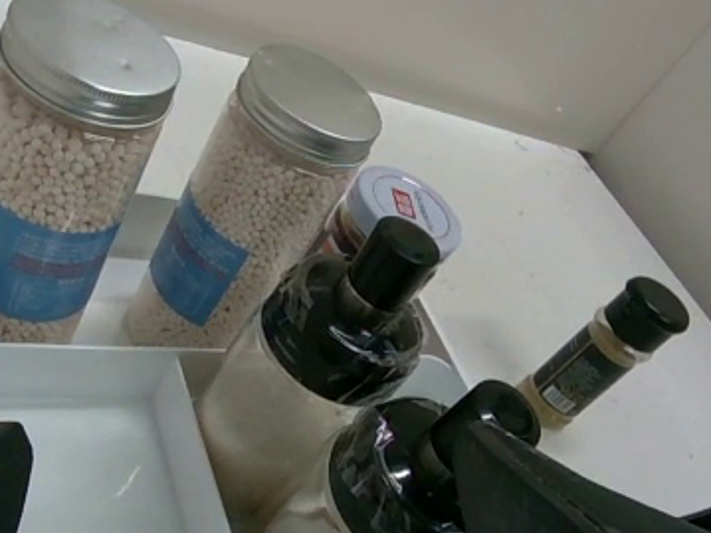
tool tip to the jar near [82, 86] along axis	130 mm.
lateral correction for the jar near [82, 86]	Left.
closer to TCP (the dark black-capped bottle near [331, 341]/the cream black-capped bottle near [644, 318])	The dark black-capped bottle.
